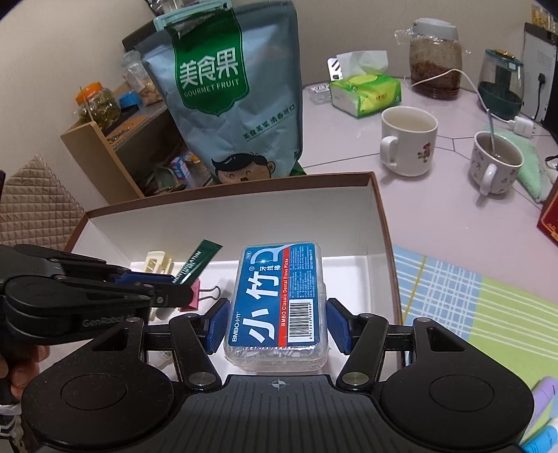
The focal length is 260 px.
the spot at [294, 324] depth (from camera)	11.9 centimeters
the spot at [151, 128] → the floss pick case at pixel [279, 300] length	124.7 centimeters
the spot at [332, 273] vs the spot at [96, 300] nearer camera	the spot at [96, 300]
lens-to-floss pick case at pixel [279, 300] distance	13.1 centimeters
